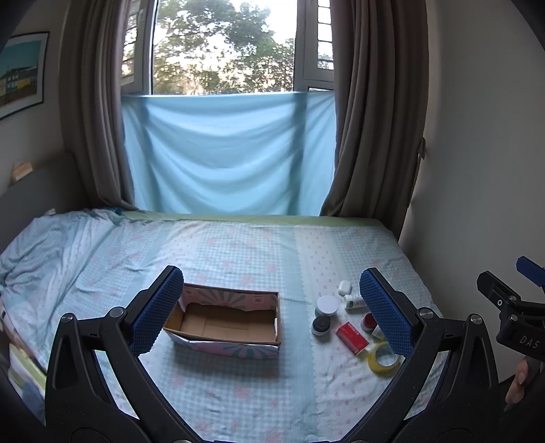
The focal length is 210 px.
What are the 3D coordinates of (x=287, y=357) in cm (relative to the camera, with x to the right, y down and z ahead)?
(4.1, 41.9, 47.9)

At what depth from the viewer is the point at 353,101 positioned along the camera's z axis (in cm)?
79.1

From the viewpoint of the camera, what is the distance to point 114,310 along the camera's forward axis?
0.064 meters

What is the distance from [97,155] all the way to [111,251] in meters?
0.547

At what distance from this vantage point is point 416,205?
37.21 inches

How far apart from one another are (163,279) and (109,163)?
1.212 metres

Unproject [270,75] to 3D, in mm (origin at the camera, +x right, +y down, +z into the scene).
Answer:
(-13, -712, 965)

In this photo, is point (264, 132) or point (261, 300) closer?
point (261, 300)

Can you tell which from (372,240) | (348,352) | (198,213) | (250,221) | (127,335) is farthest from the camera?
(198,213)

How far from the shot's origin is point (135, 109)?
3.171ft

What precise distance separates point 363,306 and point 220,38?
1413 millimetres

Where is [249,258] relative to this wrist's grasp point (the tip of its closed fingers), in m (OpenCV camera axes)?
(-0.091, 0.166, 0.688)

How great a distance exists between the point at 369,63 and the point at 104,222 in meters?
1.513

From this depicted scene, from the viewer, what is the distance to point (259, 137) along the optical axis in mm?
1094

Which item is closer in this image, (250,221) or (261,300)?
(261,300)

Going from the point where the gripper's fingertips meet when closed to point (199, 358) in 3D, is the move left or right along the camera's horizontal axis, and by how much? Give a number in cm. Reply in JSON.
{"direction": "left", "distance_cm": 20.7}

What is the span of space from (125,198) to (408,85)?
69.59 inches

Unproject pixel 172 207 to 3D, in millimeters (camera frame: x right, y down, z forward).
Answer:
(-674, -5, 1306)

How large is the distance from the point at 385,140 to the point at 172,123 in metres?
1.144

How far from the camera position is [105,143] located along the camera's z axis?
0.827 meters

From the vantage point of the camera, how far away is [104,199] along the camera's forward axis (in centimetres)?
98.5

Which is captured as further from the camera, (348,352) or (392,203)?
(392,203)

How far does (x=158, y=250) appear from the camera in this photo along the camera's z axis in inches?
32.16

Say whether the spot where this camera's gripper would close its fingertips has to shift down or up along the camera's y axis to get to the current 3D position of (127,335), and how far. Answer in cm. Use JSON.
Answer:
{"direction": "down", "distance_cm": 1.7}

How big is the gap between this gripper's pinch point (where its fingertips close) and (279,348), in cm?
52.6

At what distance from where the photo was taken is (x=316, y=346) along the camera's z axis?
50.6cm

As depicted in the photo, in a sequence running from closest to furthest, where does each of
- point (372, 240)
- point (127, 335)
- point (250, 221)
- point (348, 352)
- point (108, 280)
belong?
point (127, 335) → point (348, 352) → point (108, 280) → point (372, 240) → point (250, 221)
